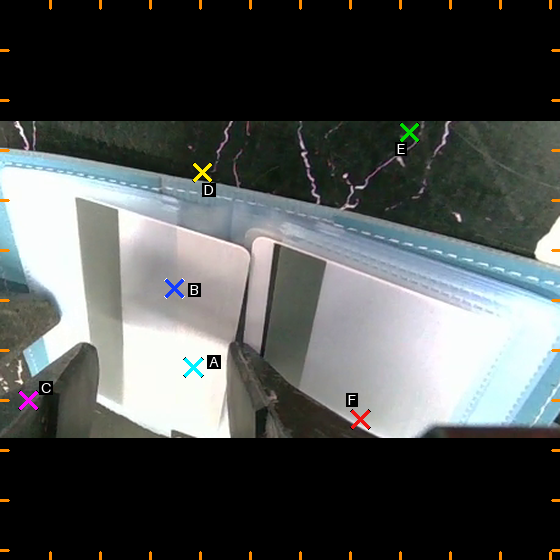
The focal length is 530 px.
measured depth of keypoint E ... 0.110 m
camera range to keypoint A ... 0.163 m
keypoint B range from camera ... 0.144 m
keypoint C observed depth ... 0.090 m
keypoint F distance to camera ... 0.147 m
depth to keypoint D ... 0.129 m
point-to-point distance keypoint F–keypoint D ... 0.078 m
